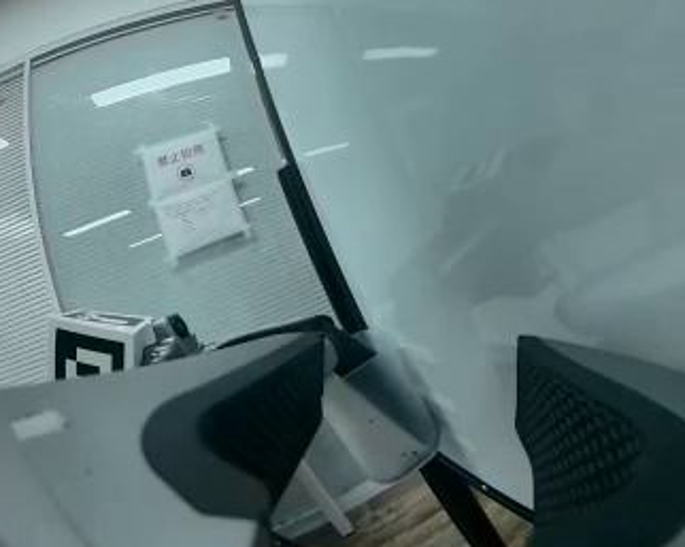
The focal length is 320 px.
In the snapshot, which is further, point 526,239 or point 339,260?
point 339,260

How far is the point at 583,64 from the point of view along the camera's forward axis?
49 millimetres

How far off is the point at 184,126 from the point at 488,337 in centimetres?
147.1

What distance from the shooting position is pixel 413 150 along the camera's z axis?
4.86 inches

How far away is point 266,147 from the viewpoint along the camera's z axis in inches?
51.81

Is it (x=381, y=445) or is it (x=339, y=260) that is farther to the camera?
(x=339, y=260)

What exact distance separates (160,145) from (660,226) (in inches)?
59.63

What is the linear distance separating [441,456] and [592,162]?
305mm

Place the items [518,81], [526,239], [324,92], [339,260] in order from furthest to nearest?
[339,260] > [324,92] > [526,239] > [518,81]

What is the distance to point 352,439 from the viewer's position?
0.232 metres

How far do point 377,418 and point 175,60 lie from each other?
1640 mm

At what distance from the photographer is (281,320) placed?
132.3cm

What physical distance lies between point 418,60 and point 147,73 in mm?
1630

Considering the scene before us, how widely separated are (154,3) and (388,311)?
189.5 centimetres

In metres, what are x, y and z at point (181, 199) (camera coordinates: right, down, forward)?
(-0.644, -0.267, 1.239)

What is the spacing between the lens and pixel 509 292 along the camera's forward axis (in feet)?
0.362

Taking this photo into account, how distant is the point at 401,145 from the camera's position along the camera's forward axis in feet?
0.429

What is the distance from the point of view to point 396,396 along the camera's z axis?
227mm

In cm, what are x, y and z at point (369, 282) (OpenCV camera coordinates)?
(1.9, 0.7, 24.3)

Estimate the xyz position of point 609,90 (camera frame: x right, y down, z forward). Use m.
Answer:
(0.058, -0.038, 0.047)

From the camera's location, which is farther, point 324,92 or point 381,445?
point 381,445

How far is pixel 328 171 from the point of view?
223mm

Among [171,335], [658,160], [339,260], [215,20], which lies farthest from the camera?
[215,20]
